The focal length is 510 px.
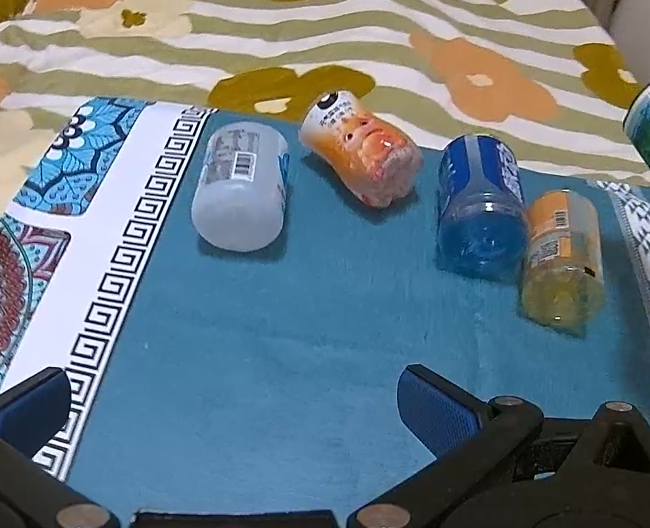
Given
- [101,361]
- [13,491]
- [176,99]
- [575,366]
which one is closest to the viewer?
[13,491]

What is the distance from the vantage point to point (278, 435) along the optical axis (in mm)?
279

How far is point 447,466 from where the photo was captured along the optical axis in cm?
7.7

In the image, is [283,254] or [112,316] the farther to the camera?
[283,254]

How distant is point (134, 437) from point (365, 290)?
0.574 ft

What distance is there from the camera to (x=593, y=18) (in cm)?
105.2

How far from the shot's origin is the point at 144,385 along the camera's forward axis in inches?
11.16

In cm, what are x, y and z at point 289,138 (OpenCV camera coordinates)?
(-2.9, -10.8, 42.8)

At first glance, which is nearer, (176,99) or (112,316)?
(112,316)

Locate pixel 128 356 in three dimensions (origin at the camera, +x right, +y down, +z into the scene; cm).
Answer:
(-11.9, 5.7, 29.2)

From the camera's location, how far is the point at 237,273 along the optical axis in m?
0.339

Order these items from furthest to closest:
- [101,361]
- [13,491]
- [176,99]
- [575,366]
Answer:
[176,99] > [575,366] > [101,361] > [13,491]

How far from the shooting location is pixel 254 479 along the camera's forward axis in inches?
10.27

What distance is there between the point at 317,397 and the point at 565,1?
49.59 inches

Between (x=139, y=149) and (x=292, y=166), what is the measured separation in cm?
12.9

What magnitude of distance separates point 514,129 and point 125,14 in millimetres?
800

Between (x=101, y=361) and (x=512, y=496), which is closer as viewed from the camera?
(x=512, y=496)

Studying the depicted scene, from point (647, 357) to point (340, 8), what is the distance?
2.845ft

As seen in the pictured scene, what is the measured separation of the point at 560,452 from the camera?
92 mm

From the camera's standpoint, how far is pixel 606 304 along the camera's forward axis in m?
0.370

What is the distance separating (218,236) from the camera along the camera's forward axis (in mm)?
327

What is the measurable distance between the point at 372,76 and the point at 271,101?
6.73 inches

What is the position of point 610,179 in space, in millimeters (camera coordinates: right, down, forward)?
(417, -117, 646)
